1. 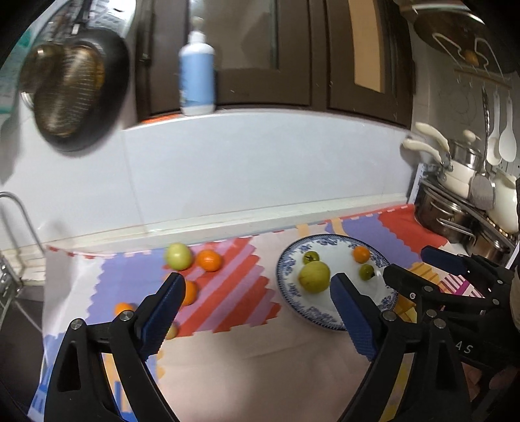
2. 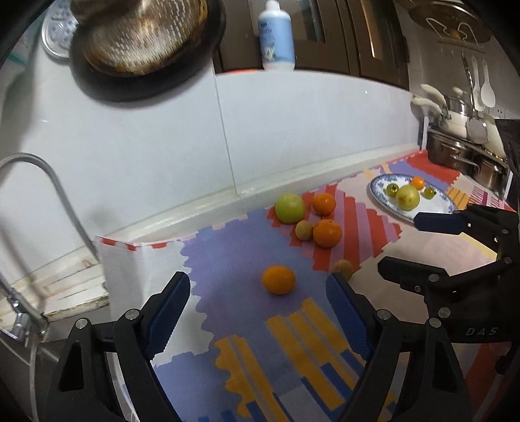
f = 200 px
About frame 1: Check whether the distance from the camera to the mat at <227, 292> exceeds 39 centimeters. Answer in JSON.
{"estimate": false}

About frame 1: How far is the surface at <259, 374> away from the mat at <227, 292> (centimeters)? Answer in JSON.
{"estimate_cm": 13.8}

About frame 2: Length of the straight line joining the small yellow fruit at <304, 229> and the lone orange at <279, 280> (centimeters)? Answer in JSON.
{"estimate_cm": 9.6}

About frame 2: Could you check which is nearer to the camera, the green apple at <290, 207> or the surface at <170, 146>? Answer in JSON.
{"estimate": "surface at <170, 146>"}

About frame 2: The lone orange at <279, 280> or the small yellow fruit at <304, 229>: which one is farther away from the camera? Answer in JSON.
{"estimate": "small yellow fruit"}

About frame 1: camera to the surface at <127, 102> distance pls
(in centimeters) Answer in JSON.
{"estimate_cm": 24.5}

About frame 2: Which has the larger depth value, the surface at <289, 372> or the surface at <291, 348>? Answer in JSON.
{"estimate": "surface at <291, 348>"}

